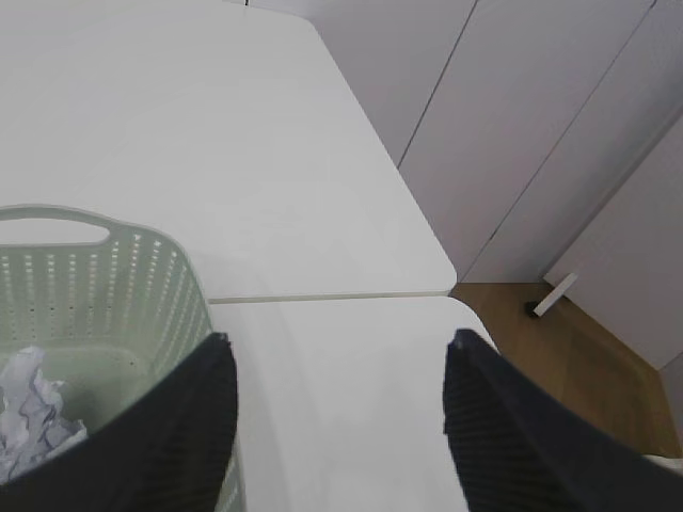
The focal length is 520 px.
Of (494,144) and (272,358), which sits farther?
(494,144)

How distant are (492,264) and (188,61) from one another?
1.123 m

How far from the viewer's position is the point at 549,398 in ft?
0.288

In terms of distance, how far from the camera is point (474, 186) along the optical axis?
1.274 m

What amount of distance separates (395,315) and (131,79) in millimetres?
391

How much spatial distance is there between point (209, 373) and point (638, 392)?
1635mm

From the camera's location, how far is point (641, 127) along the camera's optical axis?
4.143 feet

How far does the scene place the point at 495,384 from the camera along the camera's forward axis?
91mm

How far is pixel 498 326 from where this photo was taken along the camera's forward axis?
4.789 feet

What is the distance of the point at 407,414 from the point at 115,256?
8.68 inches

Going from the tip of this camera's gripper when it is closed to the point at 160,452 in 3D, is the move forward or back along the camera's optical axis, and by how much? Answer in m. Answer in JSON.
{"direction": "back", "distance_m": 0.050}

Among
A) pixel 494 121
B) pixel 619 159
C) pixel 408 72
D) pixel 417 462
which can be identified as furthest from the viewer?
pixel 619 159

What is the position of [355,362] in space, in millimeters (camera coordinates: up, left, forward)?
(-95, -9, 390)

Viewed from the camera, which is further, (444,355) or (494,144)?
(494,144)

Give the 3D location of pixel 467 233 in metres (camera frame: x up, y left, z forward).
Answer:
(0.006, -0.333, 1.402)

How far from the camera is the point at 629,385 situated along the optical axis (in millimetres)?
1452

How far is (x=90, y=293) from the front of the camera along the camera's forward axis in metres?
0.315

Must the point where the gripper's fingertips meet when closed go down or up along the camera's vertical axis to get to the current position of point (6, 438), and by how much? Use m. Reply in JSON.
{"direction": "down", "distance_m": 0.062}

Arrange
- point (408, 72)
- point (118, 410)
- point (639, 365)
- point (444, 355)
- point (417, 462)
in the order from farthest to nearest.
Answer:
point (639, 365), point (408, 72), point (444, 355), point (417, 462), point (118, 410)

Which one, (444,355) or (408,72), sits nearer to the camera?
(444,355)

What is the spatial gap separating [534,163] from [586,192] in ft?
0.750

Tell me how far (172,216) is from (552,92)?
944mm

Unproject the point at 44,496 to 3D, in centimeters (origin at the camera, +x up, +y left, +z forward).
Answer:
(-3.0, 3.4, 6.1)

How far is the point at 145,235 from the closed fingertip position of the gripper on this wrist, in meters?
0.212

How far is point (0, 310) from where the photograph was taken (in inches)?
11.86

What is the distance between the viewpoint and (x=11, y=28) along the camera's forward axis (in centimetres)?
58.2

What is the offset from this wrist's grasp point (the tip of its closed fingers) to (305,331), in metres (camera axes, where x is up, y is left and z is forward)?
(-0.047, 0.028, 0.276)
